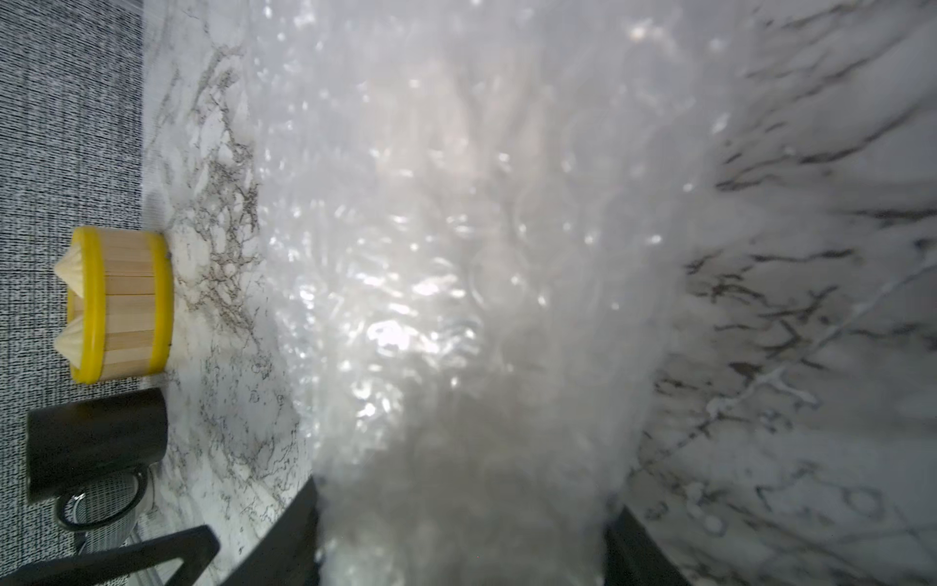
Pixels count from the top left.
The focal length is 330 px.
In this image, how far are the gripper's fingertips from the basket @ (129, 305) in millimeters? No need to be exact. 415
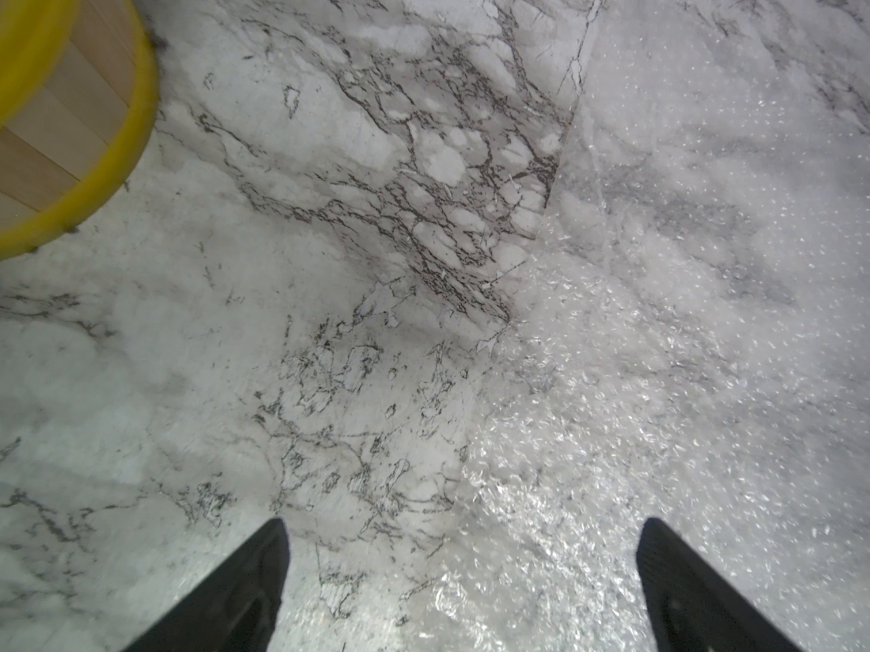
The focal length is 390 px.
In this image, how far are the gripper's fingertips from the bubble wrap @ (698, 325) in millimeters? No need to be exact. 212
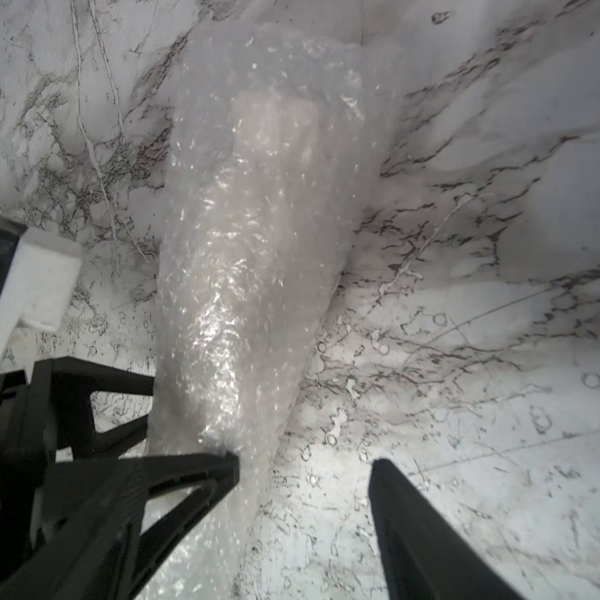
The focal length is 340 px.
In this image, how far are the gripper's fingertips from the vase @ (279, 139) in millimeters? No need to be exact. 111
